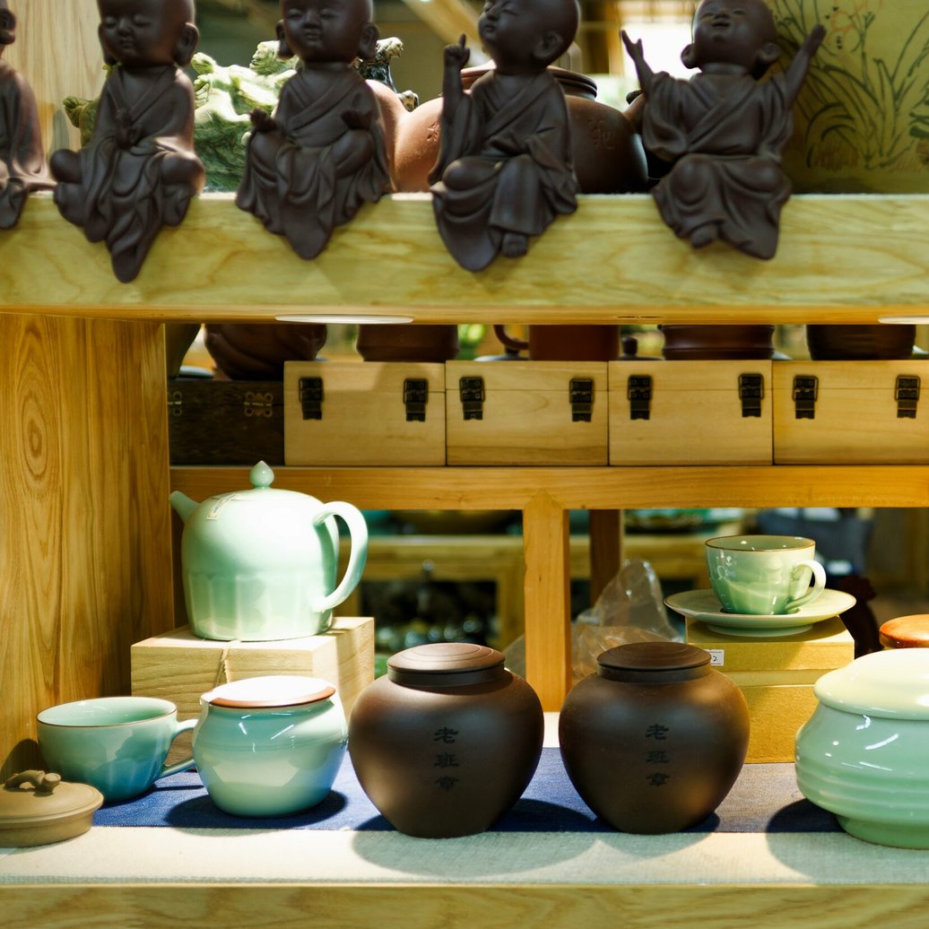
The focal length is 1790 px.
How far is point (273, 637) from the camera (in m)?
1.261
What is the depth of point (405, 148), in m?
1.155
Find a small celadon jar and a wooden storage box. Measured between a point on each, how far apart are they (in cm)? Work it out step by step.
Small celadon jar: at (923, 748), depth ≈ 106.2 cm
Wooden storage box: at (238, 661), depth ≈ 123.7 cm
Offset in the image plane ≈ 45.5 cm
Depth offset = 123.7 - 106.2 = 17.5 cm
Total distance = √(offset in the image plane² + depth offset²) = √(45.5² + 17.5²) = 48.7 cm
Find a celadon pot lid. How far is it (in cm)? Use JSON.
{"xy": [923, 685], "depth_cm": 109.1}
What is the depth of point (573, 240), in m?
1.014
